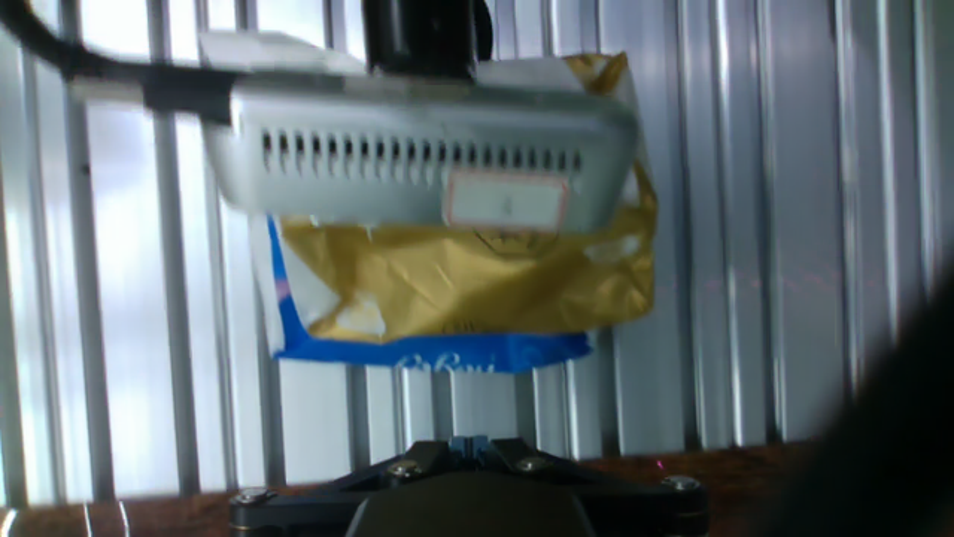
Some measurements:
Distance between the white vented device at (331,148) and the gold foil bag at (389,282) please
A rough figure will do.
12 cm.
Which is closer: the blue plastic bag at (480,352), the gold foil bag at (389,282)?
The gold foil bag.
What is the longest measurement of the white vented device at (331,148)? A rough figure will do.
8 cm.
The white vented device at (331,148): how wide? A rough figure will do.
3 cm.
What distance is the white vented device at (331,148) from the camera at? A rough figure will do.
13 cm.
